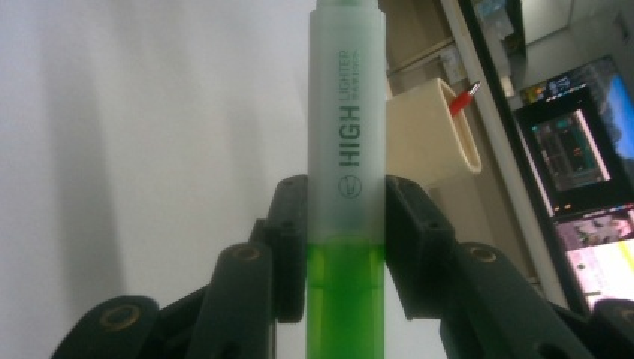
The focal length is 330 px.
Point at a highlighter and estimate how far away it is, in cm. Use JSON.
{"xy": [346, 56], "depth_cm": 8.3}
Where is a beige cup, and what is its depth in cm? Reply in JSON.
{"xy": [432, 150], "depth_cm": 26.0}
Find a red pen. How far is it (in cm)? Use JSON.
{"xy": [461, 100], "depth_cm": 30.3}
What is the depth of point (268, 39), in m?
0.29
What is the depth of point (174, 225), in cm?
16.5
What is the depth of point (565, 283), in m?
1.03
